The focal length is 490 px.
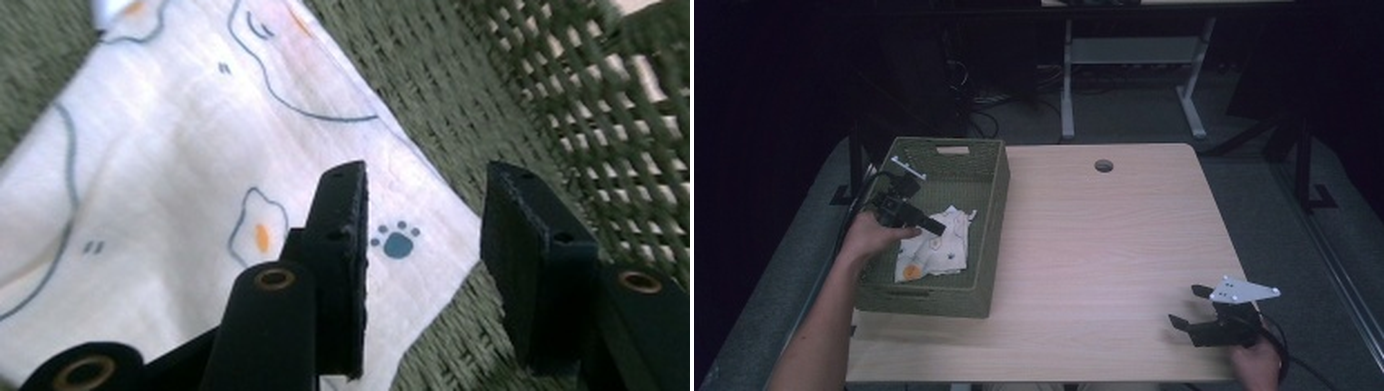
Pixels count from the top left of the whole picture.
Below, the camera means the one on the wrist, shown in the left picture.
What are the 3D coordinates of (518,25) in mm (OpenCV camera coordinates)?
(71, -69, 189)

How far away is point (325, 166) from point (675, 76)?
0.120 m

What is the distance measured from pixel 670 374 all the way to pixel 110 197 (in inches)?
6.36

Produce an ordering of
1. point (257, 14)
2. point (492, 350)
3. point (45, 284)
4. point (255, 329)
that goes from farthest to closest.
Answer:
point (492, 350)
point (257, 14)
point (45, 284)
point (255, 329)

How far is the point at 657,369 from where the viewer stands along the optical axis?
0.170 feet

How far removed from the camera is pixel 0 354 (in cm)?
16.0

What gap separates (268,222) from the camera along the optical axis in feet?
0.570

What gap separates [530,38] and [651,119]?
56mm

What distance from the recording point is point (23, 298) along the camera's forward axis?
16.0cm

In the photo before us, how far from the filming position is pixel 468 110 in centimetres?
21.0

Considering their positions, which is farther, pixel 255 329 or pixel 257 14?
pixel 257 14

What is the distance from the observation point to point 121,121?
0.168 metres

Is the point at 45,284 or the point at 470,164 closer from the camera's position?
the point at 45,284

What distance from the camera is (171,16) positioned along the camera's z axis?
175mm

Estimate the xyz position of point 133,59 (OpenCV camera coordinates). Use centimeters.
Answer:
(-7.3, -4.7, 17.1)

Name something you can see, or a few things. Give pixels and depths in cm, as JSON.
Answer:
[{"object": "cloth", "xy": [168, 195], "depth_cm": 16.9}]

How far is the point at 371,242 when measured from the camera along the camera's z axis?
19.1cm

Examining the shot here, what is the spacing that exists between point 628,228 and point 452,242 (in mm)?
83
